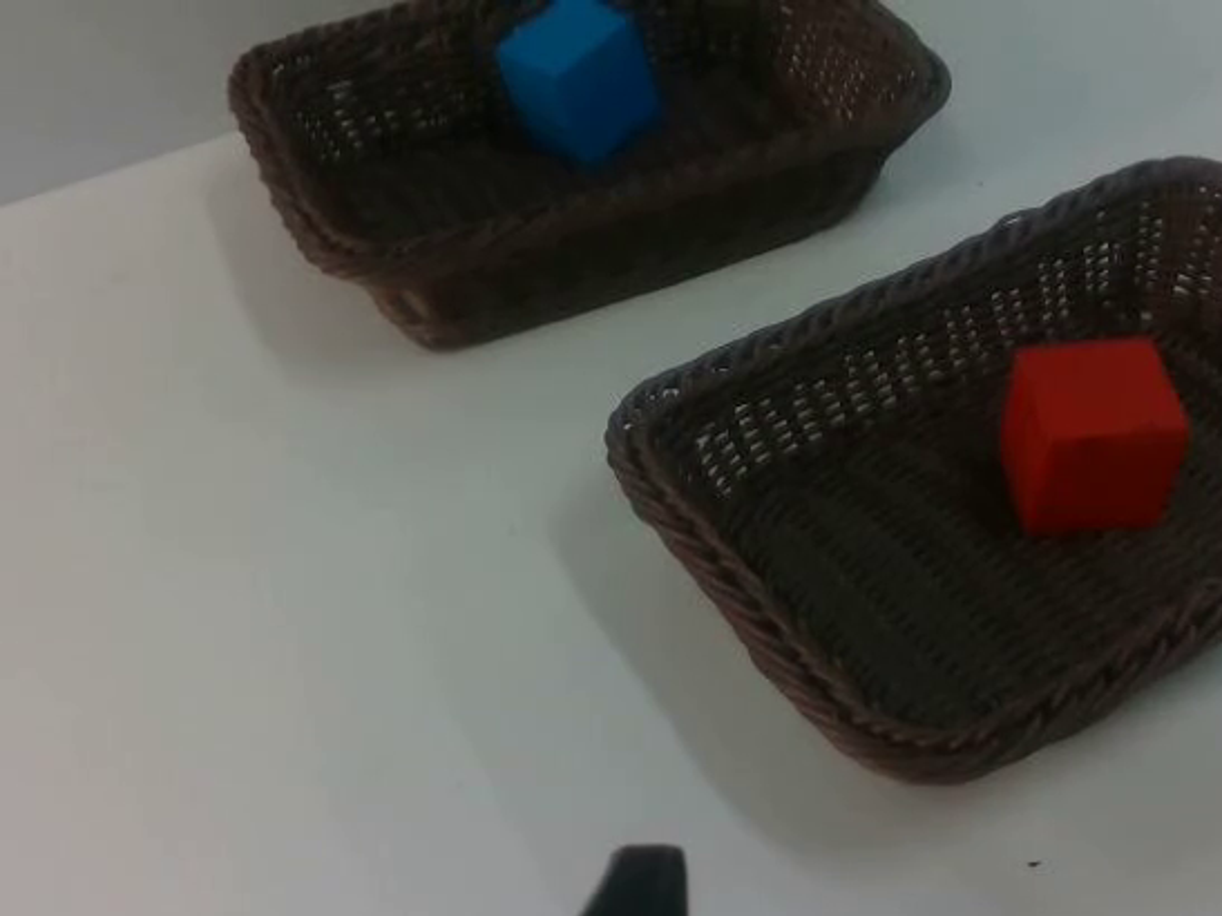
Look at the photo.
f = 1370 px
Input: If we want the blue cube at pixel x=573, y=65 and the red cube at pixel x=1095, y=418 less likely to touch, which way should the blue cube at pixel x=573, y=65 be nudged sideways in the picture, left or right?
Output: Left.
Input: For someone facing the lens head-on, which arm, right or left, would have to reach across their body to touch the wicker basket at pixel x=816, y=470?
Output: Right.
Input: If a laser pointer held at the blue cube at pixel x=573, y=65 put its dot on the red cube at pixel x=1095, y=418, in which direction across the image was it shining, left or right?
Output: Right.
